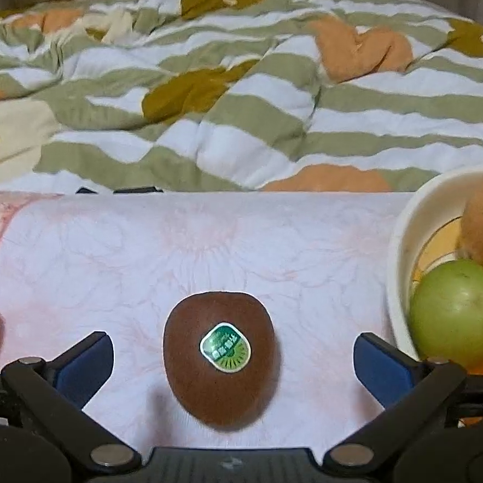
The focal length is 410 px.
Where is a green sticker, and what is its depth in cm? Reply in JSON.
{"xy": [219, 366], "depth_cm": 16.5}
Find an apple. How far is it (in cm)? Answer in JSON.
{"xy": [457, 310], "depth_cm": 15.9}
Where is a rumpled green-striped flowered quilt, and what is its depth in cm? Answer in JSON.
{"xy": [225, 95], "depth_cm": 57.0}
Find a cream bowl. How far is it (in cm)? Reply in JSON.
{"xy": [402, 254], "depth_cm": 19.9}
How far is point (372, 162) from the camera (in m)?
0.512
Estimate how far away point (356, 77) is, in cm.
68.2
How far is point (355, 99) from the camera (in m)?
0.648
